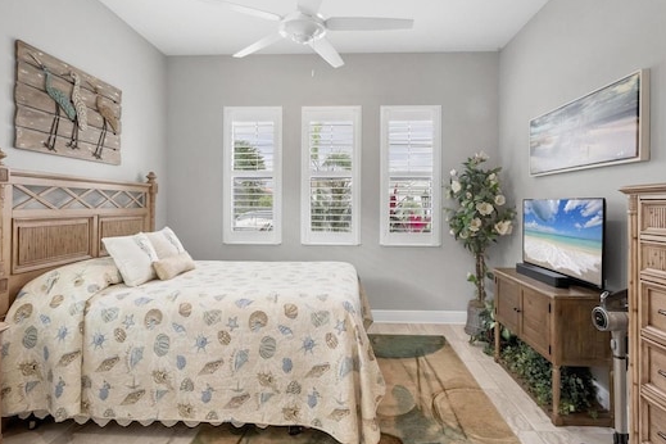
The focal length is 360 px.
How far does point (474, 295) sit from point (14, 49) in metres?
4.48

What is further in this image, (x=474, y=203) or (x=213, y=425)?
(x=474, y=203)

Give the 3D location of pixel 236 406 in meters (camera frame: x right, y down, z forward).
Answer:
(-0.54, 1.03, 2.10)

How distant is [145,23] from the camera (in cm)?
338

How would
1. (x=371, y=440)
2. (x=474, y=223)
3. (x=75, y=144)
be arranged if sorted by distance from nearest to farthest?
(x=371, y=440) < (x=75, y=144) < (x=474, y=223)

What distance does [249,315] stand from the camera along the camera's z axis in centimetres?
211

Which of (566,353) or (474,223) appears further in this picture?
(474,223)

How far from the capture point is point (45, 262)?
7.93ft

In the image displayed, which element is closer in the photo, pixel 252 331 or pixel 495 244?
pixel 252 331

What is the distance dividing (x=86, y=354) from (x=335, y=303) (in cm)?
145

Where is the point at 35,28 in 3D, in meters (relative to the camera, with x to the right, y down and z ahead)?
(-2.02, -1.31, 2.39)

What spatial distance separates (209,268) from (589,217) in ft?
9.13

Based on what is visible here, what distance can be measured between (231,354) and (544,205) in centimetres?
245

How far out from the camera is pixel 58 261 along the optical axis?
2526 mm

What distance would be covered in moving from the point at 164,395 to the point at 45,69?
2313 mm

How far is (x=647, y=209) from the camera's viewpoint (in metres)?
1.44

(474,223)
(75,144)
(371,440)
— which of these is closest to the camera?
(371,440)

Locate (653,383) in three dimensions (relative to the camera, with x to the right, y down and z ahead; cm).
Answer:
(126, 63, 146)

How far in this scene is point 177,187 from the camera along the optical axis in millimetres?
4229

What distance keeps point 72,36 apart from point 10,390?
96.7 inches

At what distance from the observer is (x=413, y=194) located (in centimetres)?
411

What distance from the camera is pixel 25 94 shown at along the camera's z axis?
2317mm

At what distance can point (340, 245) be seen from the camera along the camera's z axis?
417cm
